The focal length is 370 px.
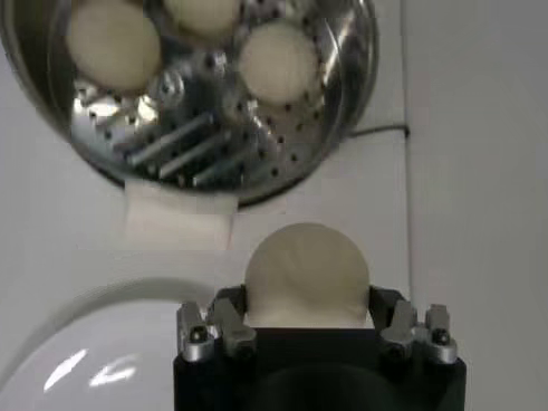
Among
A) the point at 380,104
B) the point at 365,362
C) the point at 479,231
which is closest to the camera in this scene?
the point at 365,362

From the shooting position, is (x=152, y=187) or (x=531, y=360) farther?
(x=531, y=360)

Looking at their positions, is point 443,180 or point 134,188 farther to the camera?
point 443,180

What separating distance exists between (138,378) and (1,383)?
14.2 cm

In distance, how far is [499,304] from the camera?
0.36 m

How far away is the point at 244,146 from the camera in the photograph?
365 millimetres

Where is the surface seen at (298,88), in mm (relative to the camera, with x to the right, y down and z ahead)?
(24, -112, 356)

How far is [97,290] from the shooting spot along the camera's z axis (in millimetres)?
446

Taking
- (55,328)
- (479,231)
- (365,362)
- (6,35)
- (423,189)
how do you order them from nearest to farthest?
(365,362) < (6,35) < (479,231) < (55,328) < (423,189)

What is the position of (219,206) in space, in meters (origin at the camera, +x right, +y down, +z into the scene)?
(-0.043, 0.000, 0.294)

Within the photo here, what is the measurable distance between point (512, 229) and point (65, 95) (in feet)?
1.44

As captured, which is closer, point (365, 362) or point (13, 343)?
point (365, 362)

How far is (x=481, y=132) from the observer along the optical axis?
15.97 inches

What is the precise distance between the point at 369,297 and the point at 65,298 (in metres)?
0.37

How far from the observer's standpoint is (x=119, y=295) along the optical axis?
0.45 meters

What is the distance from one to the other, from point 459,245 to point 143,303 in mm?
372

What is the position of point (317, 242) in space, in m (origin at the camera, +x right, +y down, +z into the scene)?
(0.027, 0.023, 0.228)

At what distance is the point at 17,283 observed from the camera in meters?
0.43

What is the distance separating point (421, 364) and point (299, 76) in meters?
0.28

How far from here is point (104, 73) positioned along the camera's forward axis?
0.32 meters

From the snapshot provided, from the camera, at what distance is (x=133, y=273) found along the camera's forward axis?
457 millimetres

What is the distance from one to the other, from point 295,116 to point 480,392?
1.129 feet

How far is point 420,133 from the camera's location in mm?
523
